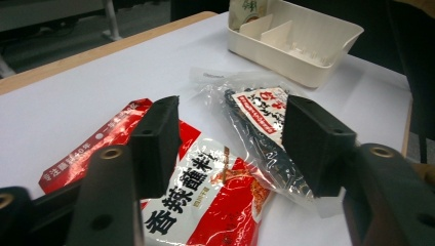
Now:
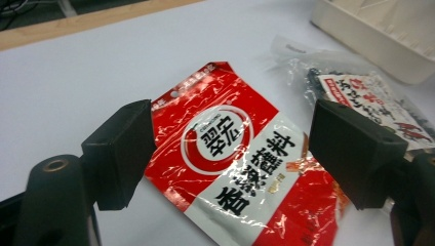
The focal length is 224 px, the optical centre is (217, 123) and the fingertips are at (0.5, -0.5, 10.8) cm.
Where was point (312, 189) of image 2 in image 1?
[232, 194]
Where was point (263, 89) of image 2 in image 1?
[187, 116]
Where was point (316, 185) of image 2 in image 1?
[236, 190]
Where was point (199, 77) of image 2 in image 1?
[123, 116]
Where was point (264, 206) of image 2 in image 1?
[189, 220]
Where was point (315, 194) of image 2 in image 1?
[235, 198]
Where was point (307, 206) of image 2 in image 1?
[227, 211]
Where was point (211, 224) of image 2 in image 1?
out of view
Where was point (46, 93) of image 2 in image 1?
out of view
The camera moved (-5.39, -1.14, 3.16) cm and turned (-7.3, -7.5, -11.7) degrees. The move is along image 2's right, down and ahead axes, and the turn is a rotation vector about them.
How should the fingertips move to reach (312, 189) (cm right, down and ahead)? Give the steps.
Same point in image 1: (232, 194)
Lens distortion: small
Corrected for the turn = (232, 194) rotated by (7.3, 7.5, 11.7) degrees = (249, 169)
Disparity in x = 249 − 312 = -63 px
Pixels from centre = 249 − 217 = 32 px
Depth = (focal length × move right − pixels from centre × move ahead) ÷ disparity = (224 × (-5.39) − 32 × 3.16) ÷ (-63) = (-1207.36 − 101.12) ÷ (-63) = -1308.48 ÷ (-63) = 20.8 cm
Right of the camera = (x − centre x) × depth ÷ focal length = (312 − 217) × 20.8 ÷ 224 = 8.8 cm
Down from the camera = (y − centre y) × depth ÷ focal length = (189 − 123) × 20.8 ÷ 224 = 6.1 cm
From the fingertips = (right, down, depth) − fingertips = (8.8, 6.1, 20.8) − (0.5, -0.5, 10.8) = (8.3, 6.6, 10.0) cm
Would closing now pinch that exact spot? no
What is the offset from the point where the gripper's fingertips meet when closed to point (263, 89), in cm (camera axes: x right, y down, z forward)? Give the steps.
Same point in image 1: (187, 116)
Lens distortion: small
Corrected for the turn = (187, 116) rotated by (7.3, 7.5, 11.7) degrees = (221, 84)
Disparity in x = 221 − 263 = -42 px
Pixels from centre = 221 − 217 = 4 px
Depth = (focal length × move right − pixels from centre × move ahead) ÷ disparity = (224 × (-5.39) − 4 × 3.16) ÷ (-42) = (-1207.36 − 12.64) ÷ (-42) = -1220 ÷ (-42) = 29.0 cm
Right of the camera = (x − centre x) × depth ÷ focal length = (263 − 217) × 29.0 ÷ 224 = 6.0 cm
Down from the camera = (y − centre y) × depth ÷ focal length = (89 − 123) × 29.0 ÷ 224 = -4.4 cm
From the fingertips = (right, down, depth) − fingertips = (6.0, -4.4, 29.0) − (0.5, -0.5, 10.8) = (5.5, -3.9, 18.2) cm
Would closing now pinch that exact spot? no
